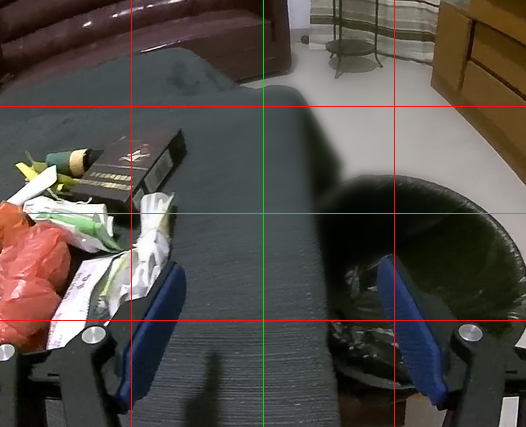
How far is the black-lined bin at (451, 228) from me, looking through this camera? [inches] 13.9 inches
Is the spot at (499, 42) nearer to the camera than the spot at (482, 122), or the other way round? the spot at (499, 42)
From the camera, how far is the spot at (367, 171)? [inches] 44.5 inches
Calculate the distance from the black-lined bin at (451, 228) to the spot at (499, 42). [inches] 41.5 inches
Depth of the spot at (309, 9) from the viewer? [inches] 78.4 inches
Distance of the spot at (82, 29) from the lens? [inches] 62.0 inches
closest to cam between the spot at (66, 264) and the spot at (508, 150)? the spot at (66, 264)
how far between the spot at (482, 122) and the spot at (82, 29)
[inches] 85.1 inches
